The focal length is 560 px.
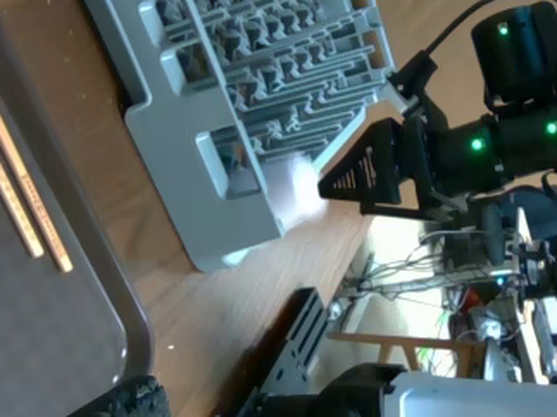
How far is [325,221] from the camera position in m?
0.806

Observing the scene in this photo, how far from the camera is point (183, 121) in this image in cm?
48.4

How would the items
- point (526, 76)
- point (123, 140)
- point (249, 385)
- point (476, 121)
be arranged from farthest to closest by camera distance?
point (249, 385), point (123, 140), point (476, 121), point (526, 76)

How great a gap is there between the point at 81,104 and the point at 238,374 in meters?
0.295

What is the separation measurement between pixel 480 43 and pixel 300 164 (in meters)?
0.205

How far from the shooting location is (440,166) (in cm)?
43.1

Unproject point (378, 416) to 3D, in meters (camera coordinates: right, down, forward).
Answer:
(0.085, 0.177, 0.470)

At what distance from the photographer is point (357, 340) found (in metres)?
2.489

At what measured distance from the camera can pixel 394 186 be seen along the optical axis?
0.421 m

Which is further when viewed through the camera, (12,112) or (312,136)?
(312,136)

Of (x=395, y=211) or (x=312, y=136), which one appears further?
(x=312, y=136)

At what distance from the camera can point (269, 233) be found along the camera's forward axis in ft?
1.657

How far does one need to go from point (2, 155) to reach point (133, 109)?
118 mm

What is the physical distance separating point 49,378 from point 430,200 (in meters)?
0.299

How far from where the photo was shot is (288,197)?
20.49 inches

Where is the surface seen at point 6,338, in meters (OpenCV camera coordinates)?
(-0.168, 0.082, 0.385)

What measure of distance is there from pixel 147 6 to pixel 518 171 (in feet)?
1.027

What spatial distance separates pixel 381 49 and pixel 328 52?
0.302 ft

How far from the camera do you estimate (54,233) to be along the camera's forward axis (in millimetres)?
423

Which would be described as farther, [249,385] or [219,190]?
[249,385]

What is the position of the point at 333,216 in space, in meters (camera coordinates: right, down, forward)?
(0.084, 0.011, 0.833)

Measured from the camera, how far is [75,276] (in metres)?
0.437

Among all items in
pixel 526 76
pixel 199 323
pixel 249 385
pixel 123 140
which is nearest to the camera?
pixel 526 76
